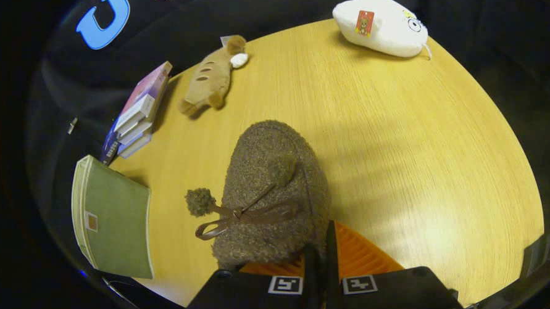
Prompt: Which sits in front relative to the camera, the brown plush toy at (213,76) or the brown fuzzy shoe at (268,203)? Tell me briefly.
Response: That's the brown fuzzy shoe.

Prompt: Point (249,247) — depth? Tell me briefly.
Response: I'd estimate 102 millimetres.

Prompt: What's the front-to-back distance from the white plush toy at (383,24) to point (258,89), relative to the camera? Tell me briefly.
Response: Around 170 millimetres deeper.

Prompt: What's the z-distance of point (399,185) from the camera? Tell me briefly.
Response: I'd say 208 millimetres.

